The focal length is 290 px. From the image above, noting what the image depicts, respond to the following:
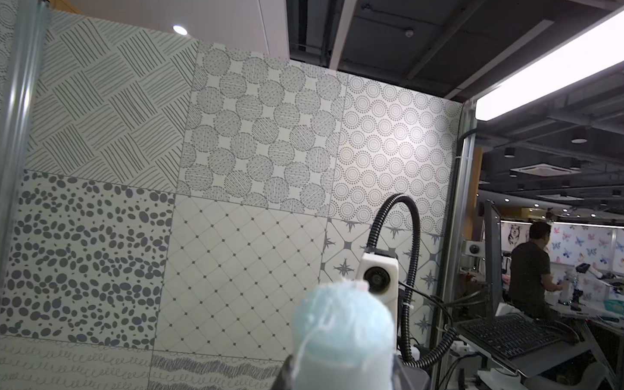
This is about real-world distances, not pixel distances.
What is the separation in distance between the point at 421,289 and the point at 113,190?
77.3 cm

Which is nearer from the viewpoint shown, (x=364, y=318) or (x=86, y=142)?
(x=364, y=318)

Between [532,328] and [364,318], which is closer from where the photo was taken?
[364,318]

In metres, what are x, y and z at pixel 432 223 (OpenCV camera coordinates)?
(0.323, 0.070, 0.742)

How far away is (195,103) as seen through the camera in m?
0.718

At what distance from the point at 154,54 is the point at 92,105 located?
0.177m

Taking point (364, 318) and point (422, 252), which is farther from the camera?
point (422, 252)

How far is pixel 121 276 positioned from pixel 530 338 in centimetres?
100.2

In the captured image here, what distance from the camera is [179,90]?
0.718 m

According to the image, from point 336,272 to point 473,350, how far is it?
42.3cm

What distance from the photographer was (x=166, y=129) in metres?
0.715

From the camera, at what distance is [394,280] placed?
0.223 metres

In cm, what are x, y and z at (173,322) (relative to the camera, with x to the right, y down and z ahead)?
(-31.4, 27.9, 69.8)

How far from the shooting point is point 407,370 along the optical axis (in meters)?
0.259

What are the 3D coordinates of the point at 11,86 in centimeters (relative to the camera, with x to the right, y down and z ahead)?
(-62.4, -21.1, 68.5)

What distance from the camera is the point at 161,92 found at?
0.718 metres

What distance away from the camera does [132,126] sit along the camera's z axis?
2.346ft

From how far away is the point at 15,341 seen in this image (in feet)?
2.266

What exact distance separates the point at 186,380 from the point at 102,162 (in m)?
0.506

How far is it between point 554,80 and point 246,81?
630 millimetres

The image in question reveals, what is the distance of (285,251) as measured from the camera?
0.713m
